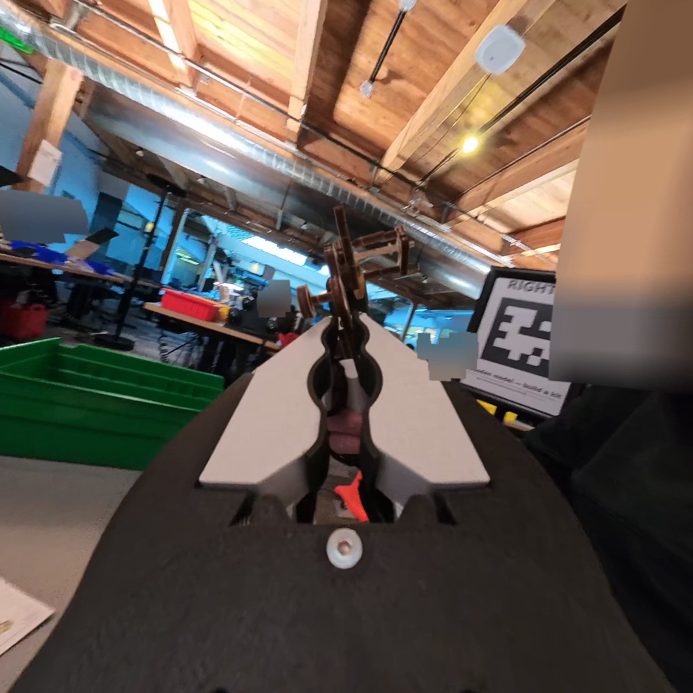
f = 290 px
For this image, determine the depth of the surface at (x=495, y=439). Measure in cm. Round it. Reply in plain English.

The surface at (x=495, y=439) lies at roughly 7 cm from the camera.

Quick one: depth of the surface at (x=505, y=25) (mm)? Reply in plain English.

Along the camera's viewing axis, the surface at (x=505, y=25) is 1823 mm out.

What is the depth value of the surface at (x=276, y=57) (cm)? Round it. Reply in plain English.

From the viewpoint of this photo, the surface at (x=276, y=57) is 303 cm away.

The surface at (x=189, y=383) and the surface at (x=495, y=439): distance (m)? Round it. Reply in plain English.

distance from the surface at (x=189, y=383) to the surface at (x=495, y=439) is roughly 0.62 m

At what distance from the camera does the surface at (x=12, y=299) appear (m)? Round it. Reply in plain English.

The depth of the surface at (x=12, y=299) is 2.55 m.

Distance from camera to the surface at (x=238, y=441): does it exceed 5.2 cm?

Yes

